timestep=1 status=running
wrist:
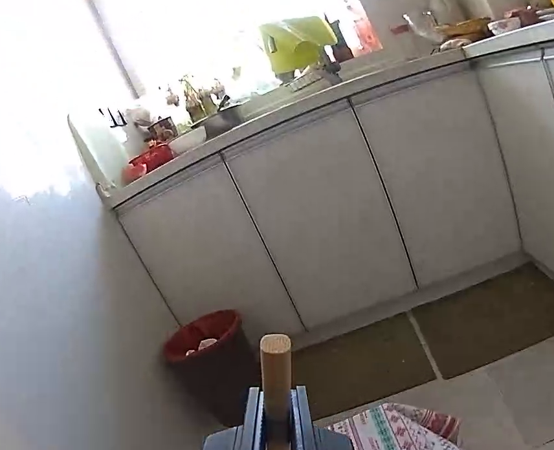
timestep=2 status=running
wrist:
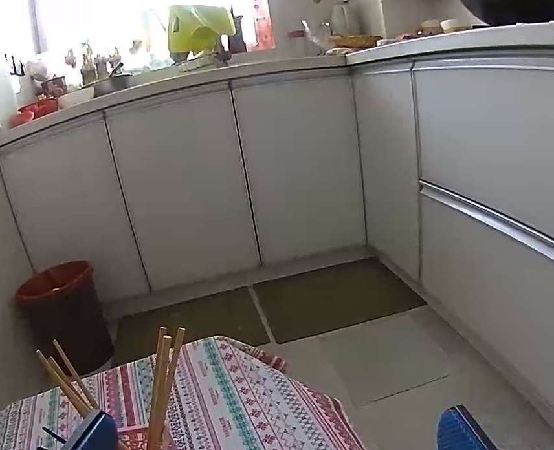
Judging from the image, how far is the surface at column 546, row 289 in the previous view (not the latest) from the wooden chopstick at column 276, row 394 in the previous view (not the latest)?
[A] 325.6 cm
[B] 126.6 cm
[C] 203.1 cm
[B]
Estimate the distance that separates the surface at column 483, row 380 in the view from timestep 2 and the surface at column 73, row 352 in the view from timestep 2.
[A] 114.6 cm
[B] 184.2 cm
[A]
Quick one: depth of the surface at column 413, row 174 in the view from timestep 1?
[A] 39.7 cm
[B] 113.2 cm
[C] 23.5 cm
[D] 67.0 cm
[B]
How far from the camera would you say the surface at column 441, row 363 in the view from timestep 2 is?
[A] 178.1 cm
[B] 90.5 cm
[B]
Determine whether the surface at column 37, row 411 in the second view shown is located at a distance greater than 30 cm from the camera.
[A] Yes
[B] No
[A]
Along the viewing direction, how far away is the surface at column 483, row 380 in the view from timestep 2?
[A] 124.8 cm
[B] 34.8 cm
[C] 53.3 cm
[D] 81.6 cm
[D]
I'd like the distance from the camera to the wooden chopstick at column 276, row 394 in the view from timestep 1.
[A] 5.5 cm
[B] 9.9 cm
[B]
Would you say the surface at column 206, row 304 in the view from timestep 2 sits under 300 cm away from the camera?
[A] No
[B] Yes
[B]
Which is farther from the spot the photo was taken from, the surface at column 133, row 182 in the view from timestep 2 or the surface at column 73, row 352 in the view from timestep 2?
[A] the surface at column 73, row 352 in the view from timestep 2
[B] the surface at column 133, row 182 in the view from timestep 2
[B]
